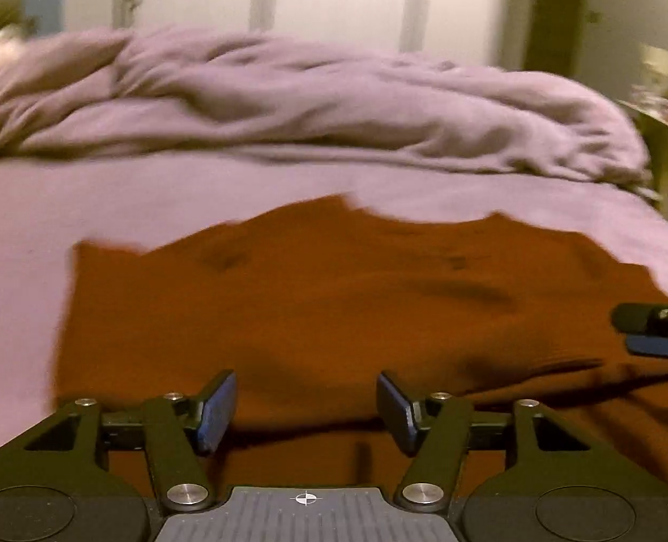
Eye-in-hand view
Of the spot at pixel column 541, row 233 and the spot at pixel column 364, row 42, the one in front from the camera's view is the spot at pixel column 541, row 233.
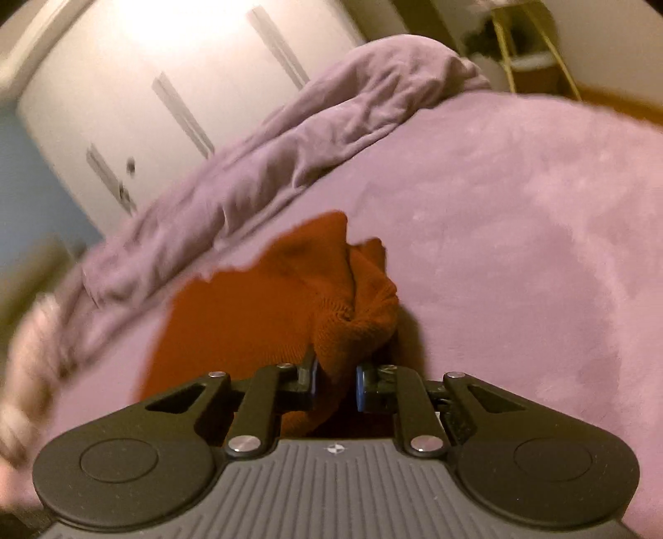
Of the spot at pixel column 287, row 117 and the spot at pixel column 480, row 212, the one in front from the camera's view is the spot at pixel column 480, row 212.
